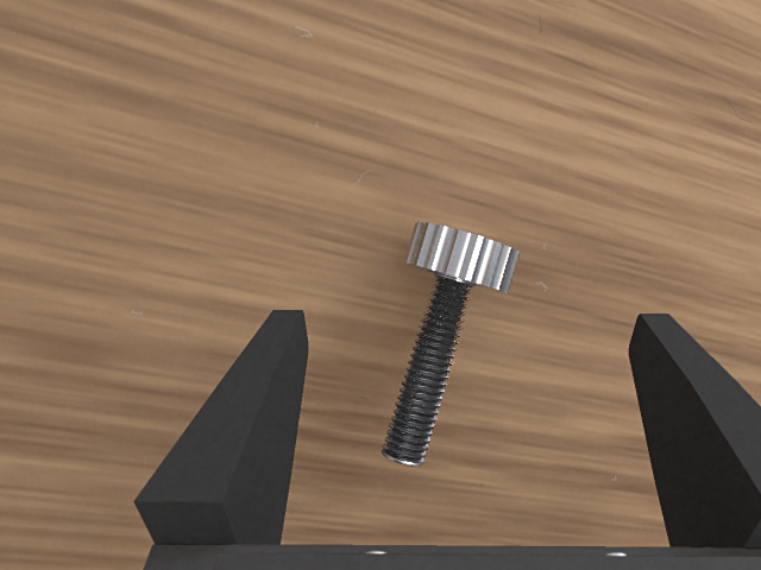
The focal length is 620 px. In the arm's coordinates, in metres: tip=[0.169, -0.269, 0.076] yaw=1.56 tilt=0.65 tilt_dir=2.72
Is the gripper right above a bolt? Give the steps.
Bolt: pixel (441, 327)
Going straight down, the gripper lands at: (451, 322)
Offset right in the picture ≈ -0.002 m
Offset up in the picture ≈ -0.002 m
Picture right, in the arm's axes = (cos(yaw), sin(yaw)) = (cos(1.56), sin(1.56)) = (0.011, 1.000)
Picture up, in the arm's axes = (-sin(yaw), cos(yaw)) = (-1.000, 0.011)
Move = offset right · picture right + offset up · picture up = -0.002 · (0.011, 1.000) + (-0.002) · (-1.000, 0.011) = (0.002, -0.002) m
New position = tip + move = (0.169, -0.269) + (0.002, -0.002) = (0.171, -0.271) m
Length of the move = √(0.002² + (-0.002)²) = 0.003 m
Lined up (within 0.02 m)? 0.003 < 0.02, so yes
